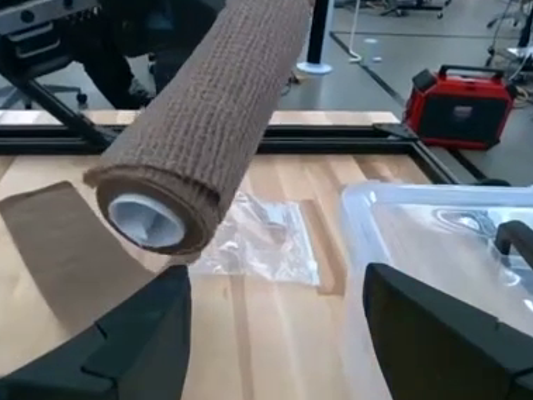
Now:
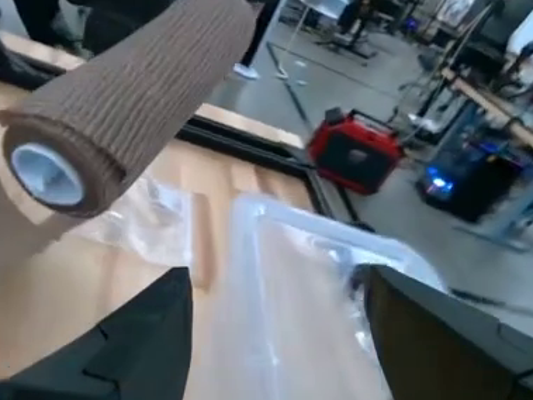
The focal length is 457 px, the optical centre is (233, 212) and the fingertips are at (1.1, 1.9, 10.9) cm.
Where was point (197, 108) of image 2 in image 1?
[274, 110]
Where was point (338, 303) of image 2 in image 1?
[489, 272]
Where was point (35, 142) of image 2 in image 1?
[125, 193]
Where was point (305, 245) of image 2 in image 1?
[433, 220]
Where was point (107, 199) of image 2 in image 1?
[209, 226]
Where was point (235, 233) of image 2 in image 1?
[351, 228]
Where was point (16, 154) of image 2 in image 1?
[111, 210]
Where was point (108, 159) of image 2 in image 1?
[197, 186]
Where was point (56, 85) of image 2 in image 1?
[129, 131]
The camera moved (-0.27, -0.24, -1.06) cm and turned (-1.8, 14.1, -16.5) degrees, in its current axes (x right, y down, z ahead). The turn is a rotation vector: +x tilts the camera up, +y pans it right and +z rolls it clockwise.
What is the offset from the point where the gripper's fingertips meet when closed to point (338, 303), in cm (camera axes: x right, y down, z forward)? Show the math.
Same point in image 1: (489, 272)
Lens distortion: small
With the camera's turn undone = (489, 272) rotated by (1.8, -14.1, 16.5) degrees = (335, 301)
Shift in x = 335 − 338 = -3 px, too small to triangulate
Depth ≈ 31.4 cm
Right of the camera = (x − centre x) × depth / focal length = (338 − 233) × 31.4 / 457 = 7.2 cm
Down from the camera = (y − centre y) × depth / focal length = (303 − 212) × 31.4 / 457 = 6.3 cm
Offset = (right, down, depth) − fingertips = (7.2, 6.3, 31.4) − (1.1, 1.9, 10.9) = (6.1, 4.4, 20.5) cm
Between the fingers? no
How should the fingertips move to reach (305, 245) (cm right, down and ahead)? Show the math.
Same point in image 1: (433, 220)
Lens distortion: small
With the camera's turn undone = (433, 220) rotated by (1.8, -14.1, 16.5) degrees = (303, 243)
Shift in x = 303 − 305 = -2 px, too small to triangulate
Depth ≈ 35.2 cm
Right of the camera = (x − centre x) × depth / focal length = (305 − 233) × 35.2 / 457 = 5.5 cm
Down from the camera = (y − centre y) × depth / focal length = (245 − 212) × 35.2 / 457 = 2.5 cm
Offset = (right, down, depth) − fingertips = (5.5, 2.5, 35.2) − (1.1, 1.9, 10.9) = (4.4, 0.6, 24.3) cm
Between the fingers? no
